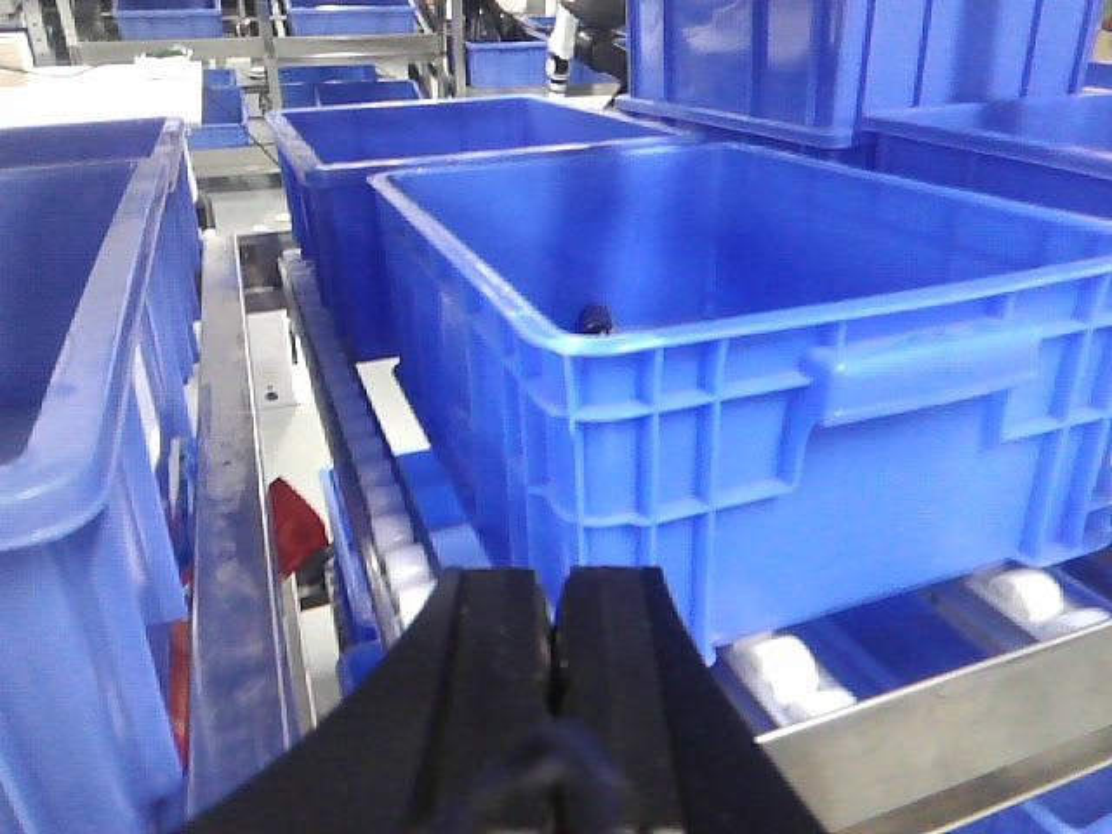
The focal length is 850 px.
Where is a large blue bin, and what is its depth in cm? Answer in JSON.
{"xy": [843, 403], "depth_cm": 33.1}
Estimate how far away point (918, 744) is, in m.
0.34
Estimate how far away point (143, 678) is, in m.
0.27
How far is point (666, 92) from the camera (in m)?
1.04
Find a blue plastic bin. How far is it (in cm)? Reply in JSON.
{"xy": [789, 70], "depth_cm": 83.0}
